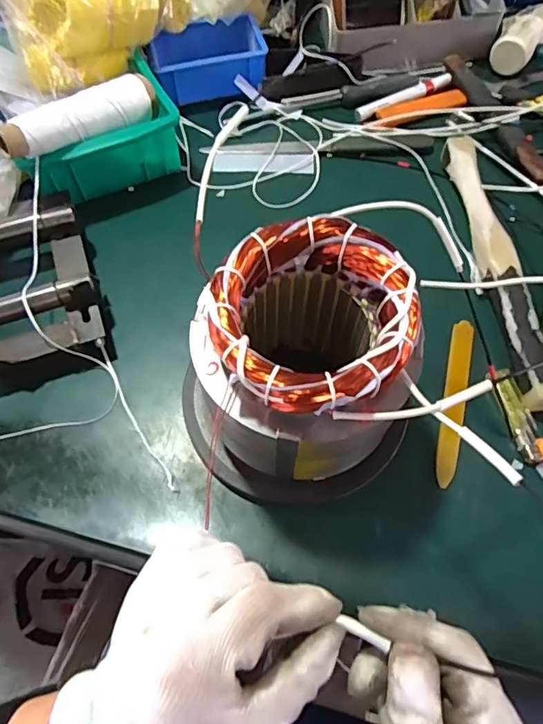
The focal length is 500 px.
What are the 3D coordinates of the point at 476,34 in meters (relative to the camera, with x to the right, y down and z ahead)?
(0.268, -0.428, 0.658)

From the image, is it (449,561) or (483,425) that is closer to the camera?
(449,561)

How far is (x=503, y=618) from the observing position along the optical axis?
37.1cm

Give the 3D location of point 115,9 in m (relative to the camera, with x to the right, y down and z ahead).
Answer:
(-0.167, -0.379, 0.541)

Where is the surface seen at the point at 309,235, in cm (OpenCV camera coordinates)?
(2.5, -8.2, 32.5)

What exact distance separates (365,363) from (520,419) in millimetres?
228

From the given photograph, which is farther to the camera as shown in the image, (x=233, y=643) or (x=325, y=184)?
(x=325, y=184)

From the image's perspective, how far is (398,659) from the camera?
0.734ft

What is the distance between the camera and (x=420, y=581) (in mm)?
383

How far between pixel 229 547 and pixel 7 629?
0.805 metres

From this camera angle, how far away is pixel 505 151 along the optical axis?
0.603 metres

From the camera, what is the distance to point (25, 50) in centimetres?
51.0

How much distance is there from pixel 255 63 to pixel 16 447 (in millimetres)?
534

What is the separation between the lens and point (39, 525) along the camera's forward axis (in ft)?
1.373

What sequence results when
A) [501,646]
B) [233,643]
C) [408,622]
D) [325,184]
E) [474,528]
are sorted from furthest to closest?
[325,184] → [474,528] → [501,646] → [408,622] → [233,643]

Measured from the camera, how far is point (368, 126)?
0.615m

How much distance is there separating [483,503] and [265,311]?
0.776ft

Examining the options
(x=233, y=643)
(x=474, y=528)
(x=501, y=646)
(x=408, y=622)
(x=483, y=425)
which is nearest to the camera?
(x=233, y=643)

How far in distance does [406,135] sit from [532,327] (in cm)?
29.7

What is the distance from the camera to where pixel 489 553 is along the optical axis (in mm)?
394

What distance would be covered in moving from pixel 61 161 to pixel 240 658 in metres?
0.494

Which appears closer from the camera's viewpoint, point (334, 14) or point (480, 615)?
point (480, 615)

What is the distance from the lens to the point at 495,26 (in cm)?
65.6
